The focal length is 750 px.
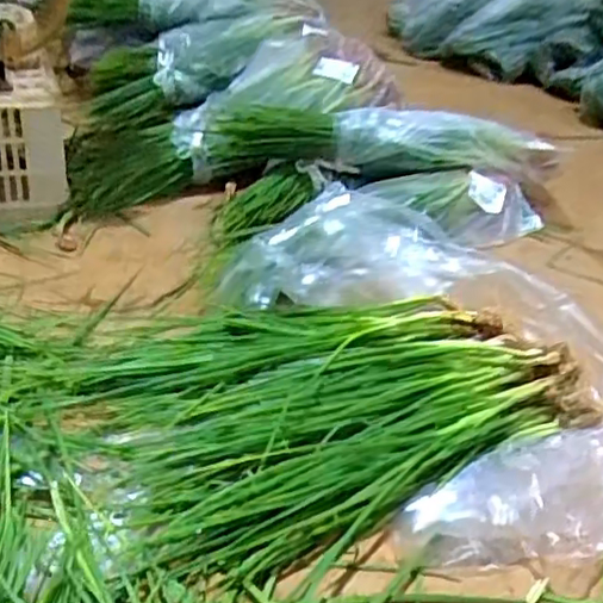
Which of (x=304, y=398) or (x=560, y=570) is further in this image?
(x=304, y=398)

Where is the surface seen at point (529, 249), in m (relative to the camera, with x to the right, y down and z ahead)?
(0.353, -0.080, 1.177)

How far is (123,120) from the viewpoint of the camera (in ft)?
4.425

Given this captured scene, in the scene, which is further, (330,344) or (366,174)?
(366,174)

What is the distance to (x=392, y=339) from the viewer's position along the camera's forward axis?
0.830m

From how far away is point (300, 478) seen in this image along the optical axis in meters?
0.666

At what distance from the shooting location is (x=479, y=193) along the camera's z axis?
115.6cm

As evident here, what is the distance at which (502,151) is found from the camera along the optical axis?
3.974 ft

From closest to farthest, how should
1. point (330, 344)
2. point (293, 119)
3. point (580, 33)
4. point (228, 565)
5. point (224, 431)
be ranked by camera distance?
point (228, 565)
point (224, 431)
point (330, 344)
point (293, 119)
point (580, 33)

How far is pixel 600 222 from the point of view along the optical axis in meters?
1.268

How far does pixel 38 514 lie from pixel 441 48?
5.184ft

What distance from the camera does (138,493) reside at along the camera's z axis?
0.643 m

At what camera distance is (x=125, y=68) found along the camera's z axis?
148.4 cm

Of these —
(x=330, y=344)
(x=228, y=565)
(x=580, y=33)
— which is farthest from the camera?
(x=580, y=33)

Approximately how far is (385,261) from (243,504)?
376 millimetres

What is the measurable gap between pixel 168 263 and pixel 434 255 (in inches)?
15.14

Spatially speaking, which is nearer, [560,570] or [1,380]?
[560,570]

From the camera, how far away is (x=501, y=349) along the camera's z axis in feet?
2.763

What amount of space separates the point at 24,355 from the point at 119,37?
3.332 feet

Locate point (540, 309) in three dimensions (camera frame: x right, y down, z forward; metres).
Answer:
(0.274, 0.009, 0.872)

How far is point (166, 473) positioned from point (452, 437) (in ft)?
0.899

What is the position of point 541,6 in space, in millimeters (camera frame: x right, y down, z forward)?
(568, -697, 1821)

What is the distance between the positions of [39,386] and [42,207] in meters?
0.429
